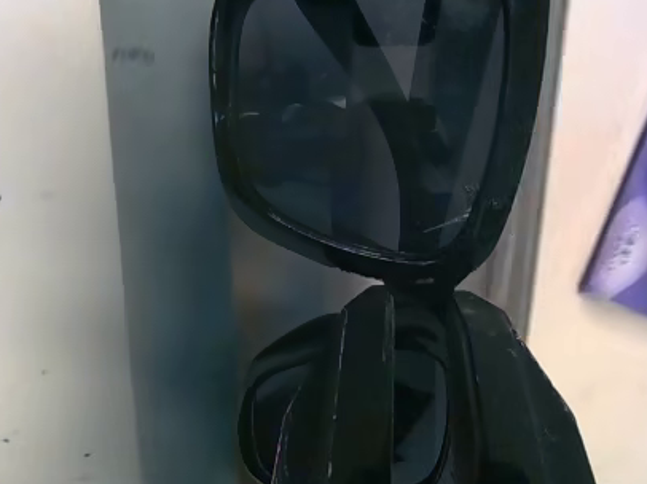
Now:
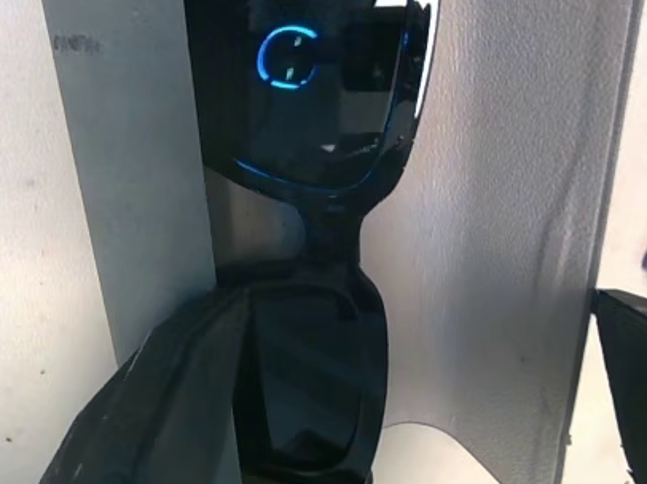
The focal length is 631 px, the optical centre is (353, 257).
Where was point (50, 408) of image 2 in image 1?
[47, 409]
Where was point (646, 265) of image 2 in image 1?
[580, 289]
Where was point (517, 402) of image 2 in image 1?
hidden
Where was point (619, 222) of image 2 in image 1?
[555, 250]
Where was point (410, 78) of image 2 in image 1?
moved
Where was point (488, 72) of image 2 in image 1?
hidden
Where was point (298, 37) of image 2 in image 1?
moved
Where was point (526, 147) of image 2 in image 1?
hidden
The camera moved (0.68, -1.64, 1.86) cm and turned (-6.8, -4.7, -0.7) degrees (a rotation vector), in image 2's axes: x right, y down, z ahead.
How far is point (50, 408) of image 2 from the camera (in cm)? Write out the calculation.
Match in image 1: (47, 409)
Lens distortion: small
With the camera's turn undone = (47, 409) rotated by (6.8, 4.7, 0.7) degrees = (113, 325)
Parallax in y = 325 − 408 = -83 px
Pixels from centre = 325 − 257 = 68 px
Depth = (focal length × move down − pixels from centre × move ahead) / parallax = (631 × (-1.64) − 68 × 1.86) / (-83) = (-1034.84 − 126.48) / (-83) = -1161.32 / (-83) = 14.0 cm
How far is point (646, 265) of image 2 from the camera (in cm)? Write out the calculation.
Match in image 1: (580, 289)
Lens distortion: small
With the camera's turn undone = (580, 289) rotated by (6.8, 4.7, 0.7) degrees = (641, 217)
Parallax in y = 217 − 265 = -48 px
Pixels from centre = 217 − 257 = -40 px
Depth = (focal length × move down − pixels from centre × move ahead) / parallax = (631 × (-1.64) − (-40) × 1.86) / (-48) = (-1034.84 − (-74.4)) / (-48) = -960.44 / (-48) = 20.0 cm
